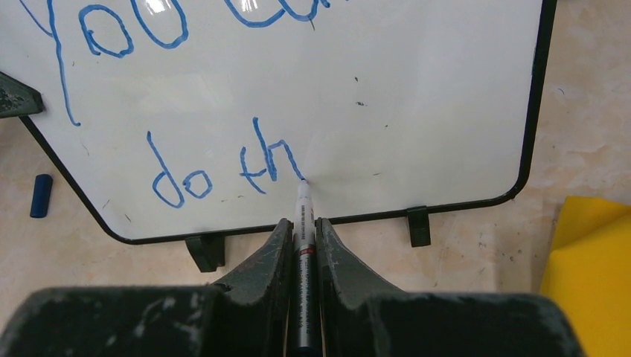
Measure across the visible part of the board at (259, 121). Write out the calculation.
Real size ≈ 30.8 cm
Edge pixels: (24, 121), (536, 121)
Size in pixels = 536 − 24 = 512 px
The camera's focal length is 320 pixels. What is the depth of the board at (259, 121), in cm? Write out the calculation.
Distance = focal length × real size / size in pixels = 320 × 30.8 / 512 = 19.2 cm
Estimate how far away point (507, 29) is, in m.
0.151
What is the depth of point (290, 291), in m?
0.095
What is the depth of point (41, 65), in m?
0.183
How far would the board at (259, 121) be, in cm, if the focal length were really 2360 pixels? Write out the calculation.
Distance = focal length × real size / size in pixels = 2360 × 30.8 / 512 = 142.0 cm
